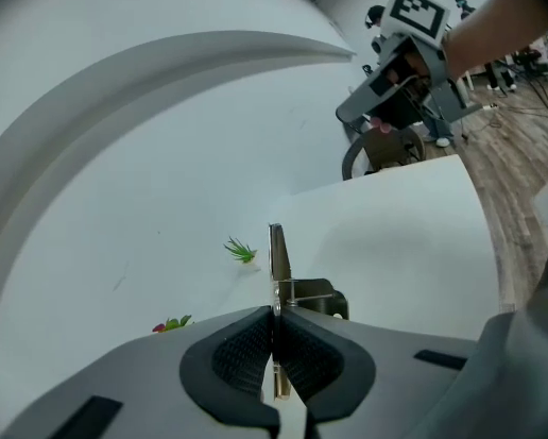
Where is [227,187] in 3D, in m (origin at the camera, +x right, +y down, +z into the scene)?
(-0.167, -0.117, 0.565)

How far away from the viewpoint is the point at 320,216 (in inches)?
19.17

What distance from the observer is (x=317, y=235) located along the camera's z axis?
1.426ft

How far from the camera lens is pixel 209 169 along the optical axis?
20.79 inches

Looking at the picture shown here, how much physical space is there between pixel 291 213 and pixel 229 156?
12.62 inches

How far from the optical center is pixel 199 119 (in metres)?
0.517

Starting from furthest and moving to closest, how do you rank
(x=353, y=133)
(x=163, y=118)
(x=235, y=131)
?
1. (x=353, y=133)
2. (x=235, y=131)
3. (x=163, y=118)

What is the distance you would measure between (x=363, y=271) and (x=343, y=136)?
1.355 meters

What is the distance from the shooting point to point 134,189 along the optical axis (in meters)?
0.374

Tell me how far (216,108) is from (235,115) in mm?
86

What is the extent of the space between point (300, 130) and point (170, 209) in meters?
0.809

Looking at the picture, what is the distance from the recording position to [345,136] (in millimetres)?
1291

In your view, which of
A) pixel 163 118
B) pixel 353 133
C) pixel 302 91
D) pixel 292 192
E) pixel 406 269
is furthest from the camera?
pixel 353 133

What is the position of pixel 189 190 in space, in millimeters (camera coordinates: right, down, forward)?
(-271, -95, 479)

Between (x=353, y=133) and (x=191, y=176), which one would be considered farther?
(x=353, y=133)

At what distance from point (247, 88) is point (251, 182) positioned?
0.506 meters

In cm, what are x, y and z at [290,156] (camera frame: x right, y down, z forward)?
(8.4, -32.0, 79.2)

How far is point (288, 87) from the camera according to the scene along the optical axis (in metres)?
0.885

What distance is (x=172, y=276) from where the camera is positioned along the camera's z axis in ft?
1.354

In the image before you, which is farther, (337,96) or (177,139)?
(337,96)

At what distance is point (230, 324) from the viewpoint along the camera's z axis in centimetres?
7.4

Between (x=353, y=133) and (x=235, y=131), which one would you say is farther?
(x=353, y=133)

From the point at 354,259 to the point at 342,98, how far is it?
75.84 inches
